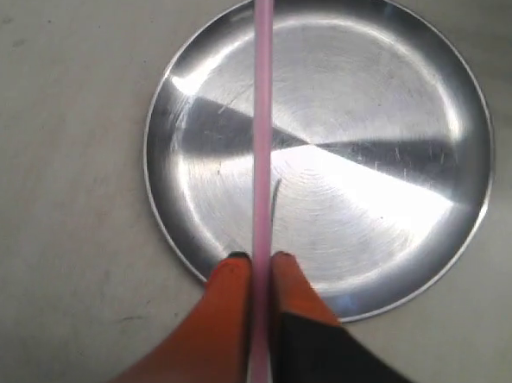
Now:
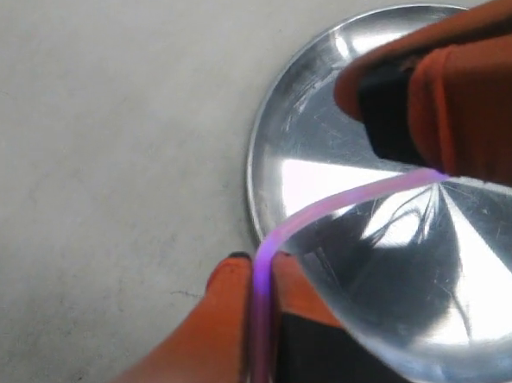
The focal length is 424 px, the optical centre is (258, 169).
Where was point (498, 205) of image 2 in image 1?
[370, 148]
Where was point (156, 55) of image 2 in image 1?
[43, 123]
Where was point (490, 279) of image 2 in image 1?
[381, 211]
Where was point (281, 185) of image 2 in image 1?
[186, 196]
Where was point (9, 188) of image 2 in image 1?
out of view
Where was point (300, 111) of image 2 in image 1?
[182, 127]
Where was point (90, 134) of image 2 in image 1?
[7, 212]
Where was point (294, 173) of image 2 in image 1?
[194, 182]
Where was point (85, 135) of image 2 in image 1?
[3, 215]
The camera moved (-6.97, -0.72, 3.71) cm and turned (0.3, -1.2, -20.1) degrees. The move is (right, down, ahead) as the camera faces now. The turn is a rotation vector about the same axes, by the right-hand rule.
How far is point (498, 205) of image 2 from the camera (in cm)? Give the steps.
In image 1: (370, 148)
Lens distortion: small
Corrected for the turn = (370, 148) rotated by (-0.3, 1.2, 20.1) degrees = (379, 192)
Shift in x = 379 - 498 = -119 px
Pixels from centre = 379 - 258 = 121 px
Depth = (focal length · move right - pixels from centre · move ahead) / shift = (424 · (-6.97) - 121 · 3.71) / (-119) = (-2955.28 - 448.91) / (-119) = -3404.19 / (-119) = 28.6 cm
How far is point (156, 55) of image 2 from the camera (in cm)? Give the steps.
In image 1: (43, 123)
Lens distortion: small
Corrected for the turn = (43, 123) rotated by (-0.3, 1.2, 20.1) degrees = (82, 57)
Shift in x = 82 - 156 = -74 px
Pixels from centre = 82 - 258 = -176 px
Depth = (focal length · move right - pixels from centre · move ahead) / shift = (424 · (-6.97) - (-176) · 3.71) / (-74) = (-2955.28 - (-652.96)) / (-74) = -2302.32 / (-74) = 31.1 cm
